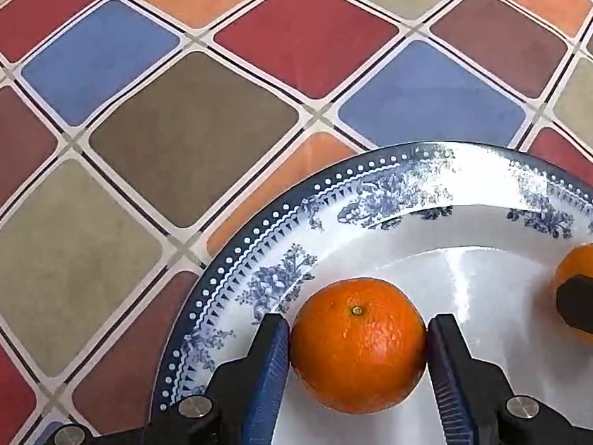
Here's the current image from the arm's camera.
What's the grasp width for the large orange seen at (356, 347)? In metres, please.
0.037 m
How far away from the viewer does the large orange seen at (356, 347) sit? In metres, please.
0.108 m
